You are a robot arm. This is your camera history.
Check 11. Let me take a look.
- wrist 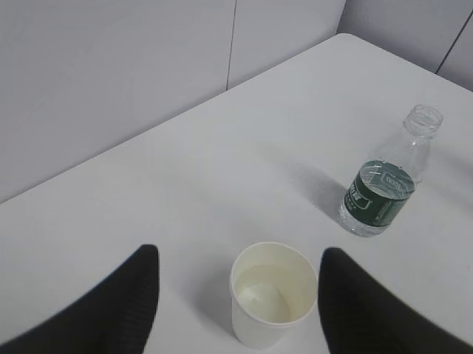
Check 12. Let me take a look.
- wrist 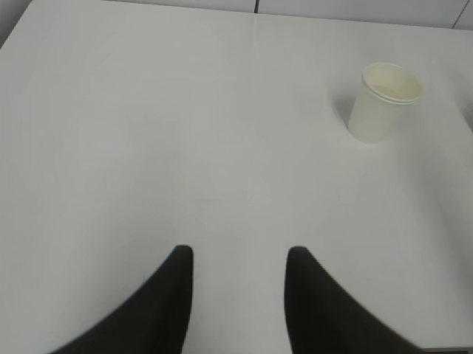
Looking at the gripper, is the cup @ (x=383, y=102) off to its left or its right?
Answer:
Right
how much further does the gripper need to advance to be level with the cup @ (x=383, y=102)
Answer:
32.7 centimeters
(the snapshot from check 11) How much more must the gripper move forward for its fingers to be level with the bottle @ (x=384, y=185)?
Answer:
26.7 centimeters
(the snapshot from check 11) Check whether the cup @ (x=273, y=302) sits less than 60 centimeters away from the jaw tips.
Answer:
Yes
